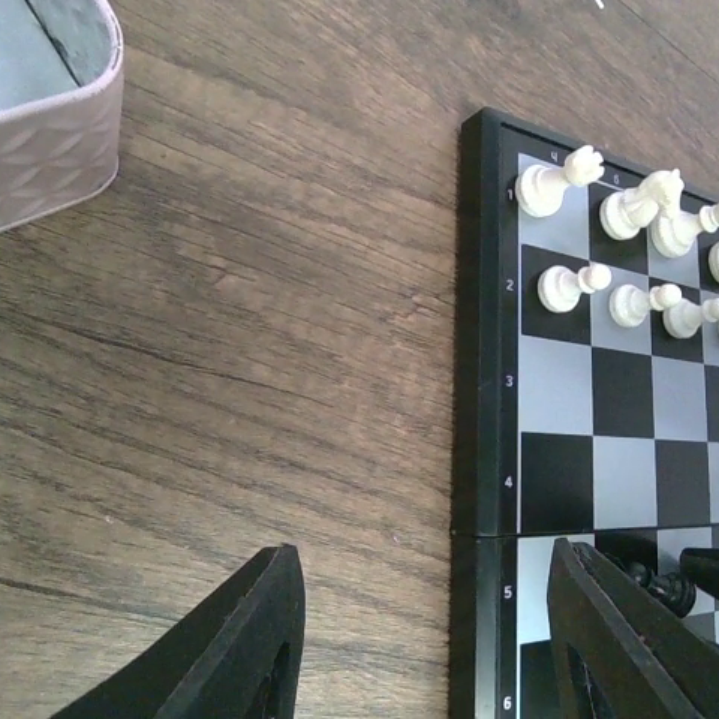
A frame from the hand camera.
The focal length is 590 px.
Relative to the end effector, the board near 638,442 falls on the right.
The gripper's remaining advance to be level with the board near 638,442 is 11 cm.
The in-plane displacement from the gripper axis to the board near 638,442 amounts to 8 cm to the right and 4 cm down.
